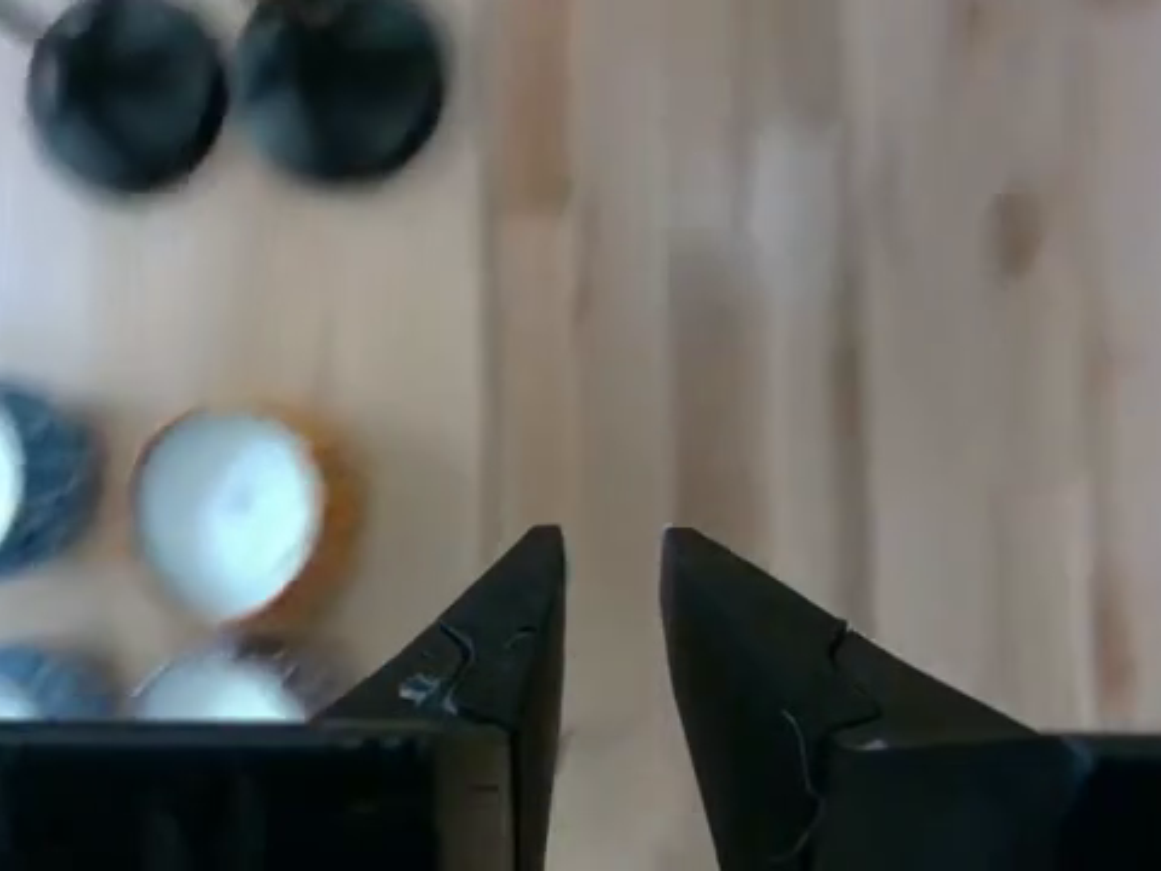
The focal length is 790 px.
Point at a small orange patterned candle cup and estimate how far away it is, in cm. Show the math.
Pixel: (243, 475)
Opposite edges: (134, 518), (356, 518)
Size in the image = 356 - 134 = 222 px
Actual size: about 6.7 cm
Depth = focal length * actual size / size in the image = 790 * 6.7 / 222 = 23.8 cm
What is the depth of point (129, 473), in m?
0.249
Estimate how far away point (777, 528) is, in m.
0.359
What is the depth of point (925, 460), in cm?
34.9
